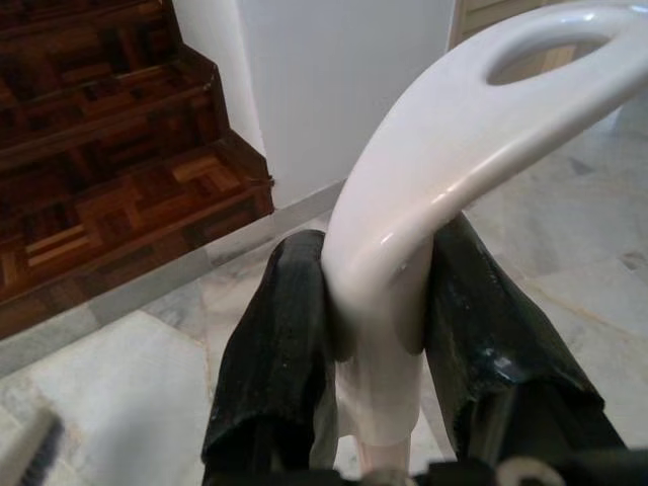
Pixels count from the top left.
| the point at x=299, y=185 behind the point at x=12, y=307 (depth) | 236 mm |
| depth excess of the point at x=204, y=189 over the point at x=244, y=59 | 165 mm |
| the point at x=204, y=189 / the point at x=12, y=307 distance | 439 mm |
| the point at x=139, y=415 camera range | 775 mm |
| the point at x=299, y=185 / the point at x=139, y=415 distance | 605 mm |
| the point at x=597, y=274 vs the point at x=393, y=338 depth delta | 844 mm |
